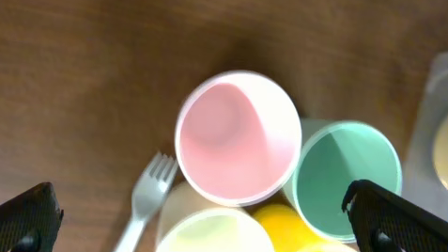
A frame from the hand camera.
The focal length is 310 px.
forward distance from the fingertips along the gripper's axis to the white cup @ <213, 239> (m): 0.097
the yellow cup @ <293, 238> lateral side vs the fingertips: right
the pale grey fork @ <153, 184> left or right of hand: left
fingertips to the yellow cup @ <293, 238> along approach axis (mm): 70
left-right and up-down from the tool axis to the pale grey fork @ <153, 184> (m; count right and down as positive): [-0.044, 0.108]
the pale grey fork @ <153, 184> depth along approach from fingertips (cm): 12.0
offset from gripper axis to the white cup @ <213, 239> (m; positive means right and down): [0.005, 0.145]
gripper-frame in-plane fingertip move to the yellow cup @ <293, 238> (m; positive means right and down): [0.059, 0.108]
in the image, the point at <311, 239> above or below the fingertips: below
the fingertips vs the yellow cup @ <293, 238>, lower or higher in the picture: higher
